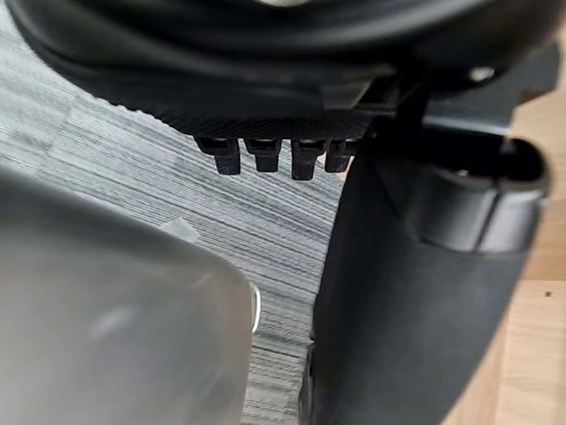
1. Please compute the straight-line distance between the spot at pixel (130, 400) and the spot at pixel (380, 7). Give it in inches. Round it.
5
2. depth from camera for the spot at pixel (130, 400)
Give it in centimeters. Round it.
10
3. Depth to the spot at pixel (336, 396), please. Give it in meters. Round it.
0.06
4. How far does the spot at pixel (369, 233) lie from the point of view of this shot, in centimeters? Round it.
5
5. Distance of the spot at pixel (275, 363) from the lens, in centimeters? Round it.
52
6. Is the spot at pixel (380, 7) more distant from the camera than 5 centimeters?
No
